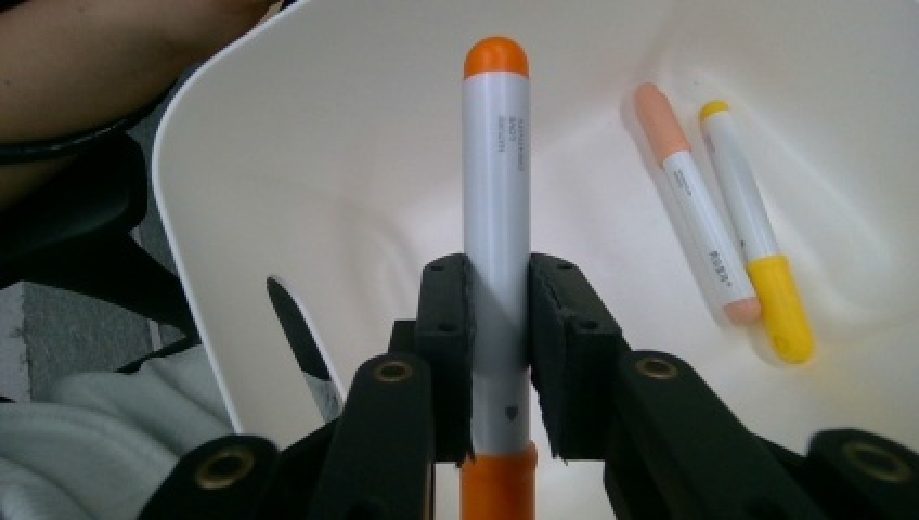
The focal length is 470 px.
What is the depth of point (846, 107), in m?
0.212
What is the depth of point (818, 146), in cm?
23.0
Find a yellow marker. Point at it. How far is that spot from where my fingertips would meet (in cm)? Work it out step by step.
Where the fingertips would meet: at (496, 287), depth ≈ 11.2 cm
Yellow marker: at (755, 245), depth ≈ 22.3 cm
Ahead = object depth - fingertip depth = 22.3 - 11.2 = 11.1 cm
Right of the fingertips ≈ 13.3 cm
Down from the fingertips ≈ -1.3 cm
Total distance = √(ahead² + right² + down²) = √(11.1² + 13.3² + (-1.3)²) = 17.4 cm
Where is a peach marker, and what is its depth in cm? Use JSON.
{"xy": [694, 204], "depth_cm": 23.5}
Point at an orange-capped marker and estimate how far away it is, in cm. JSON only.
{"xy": [497, 217], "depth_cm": 8.8}
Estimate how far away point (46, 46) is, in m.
0.245
